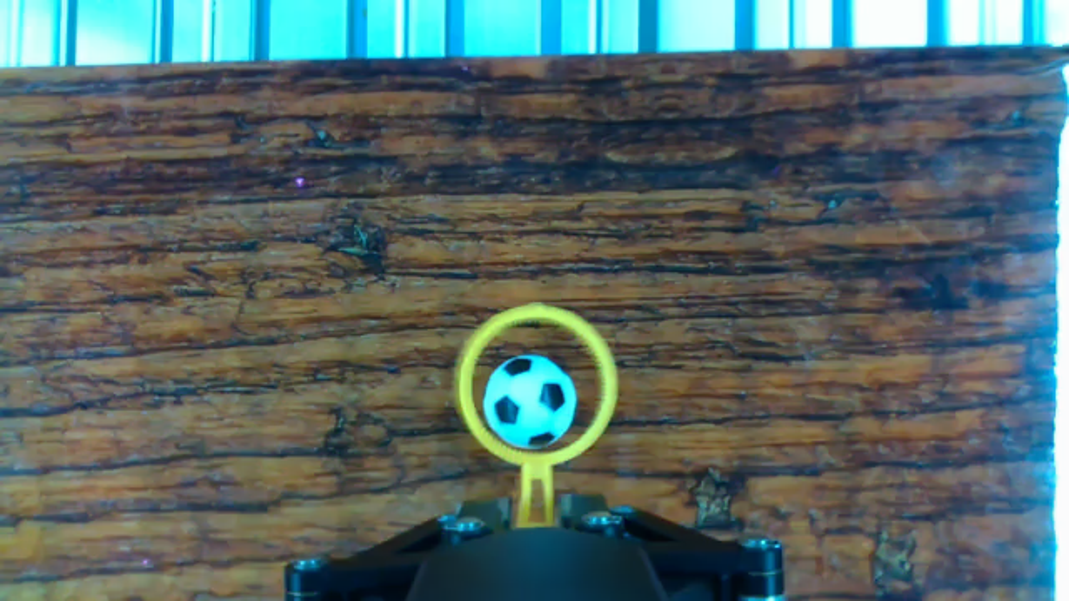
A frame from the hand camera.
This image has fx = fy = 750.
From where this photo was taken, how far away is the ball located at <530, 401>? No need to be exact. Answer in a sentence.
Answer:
The camera sees the ball located at <530, 401> at a depth of 27 cm.
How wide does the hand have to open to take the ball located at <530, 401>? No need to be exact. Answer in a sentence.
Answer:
Side to side, the width of the ball located at <530, 401> is about 3 cm.
